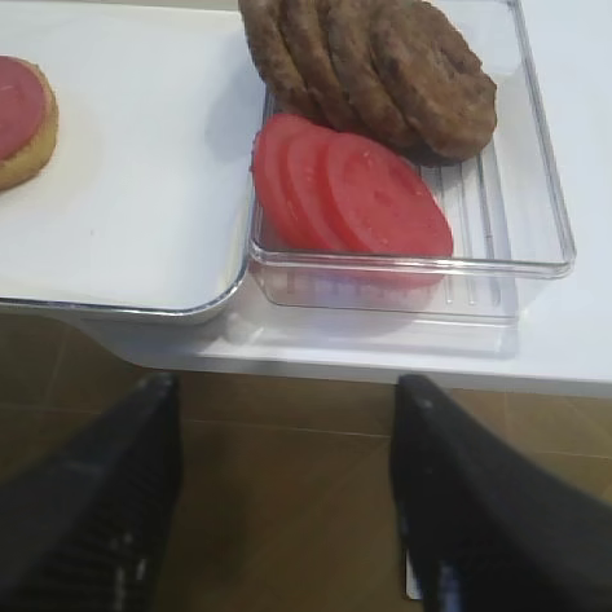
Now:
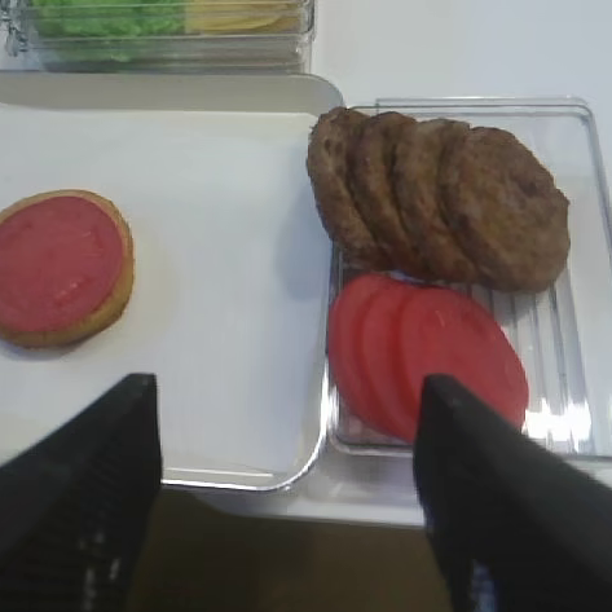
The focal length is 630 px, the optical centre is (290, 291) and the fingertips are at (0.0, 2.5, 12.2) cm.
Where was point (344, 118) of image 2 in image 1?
out of view
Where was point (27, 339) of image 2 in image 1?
out of view
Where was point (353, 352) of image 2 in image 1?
[279, 171]
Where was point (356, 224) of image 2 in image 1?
[286, 62]
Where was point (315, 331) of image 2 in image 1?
[241, 191]
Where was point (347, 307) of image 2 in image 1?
[273, 133]
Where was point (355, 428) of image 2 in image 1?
[277, 244]
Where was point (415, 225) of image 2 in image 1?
[346, 67]
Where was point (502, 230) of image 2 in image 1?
[430, 84]
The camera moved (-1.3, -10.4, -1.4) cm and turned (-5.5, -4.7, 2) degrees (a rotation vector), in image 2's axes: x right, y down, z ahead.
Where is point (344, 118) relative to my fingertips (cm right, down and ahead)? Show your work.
Same point in image 1: out of view, so can't triangulate
Depth by eye ≈ 31.7 cm
Right of the camera = (x - centre x) * depth / focal length = (344 - 290) * 31.7 / 630 = 2.7 cm
Down from the camera = (y - centre y) * depth / focal length = (118 - 291) * 31.7 / 630 = -8.7 cm
Offset = (right, down, depth) - fingertips = (2.7, -8.7, 31.7) - (0.0, 2.5, 12.2) = (2.7, -11.2, 19.5) cm
Would closing now pinch that exact spot? no
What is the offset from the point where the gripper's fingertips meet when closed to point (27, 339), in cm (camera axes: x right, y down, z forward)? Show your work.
Same point in image 1: out of view, so can't triangulate
Depth by eye ≈ 33.5 cm
Right of the camera = (x - centre x) * depth / focal length = (27 - 290) * 33.5 / 630 = -14.0 cm
Down from the camera = (y - centre y) * depth / focal length = (339 - 291) * 33.5 / 630 = 2.6 cm
Offset = (right, down, depth) - fingertips = (-14.0, 2.6, 33.5) - (0.0, 2.5, 12.2) = (-14.0, 0.1, 21.3) cm
Would closing now pinch that exact spot? no
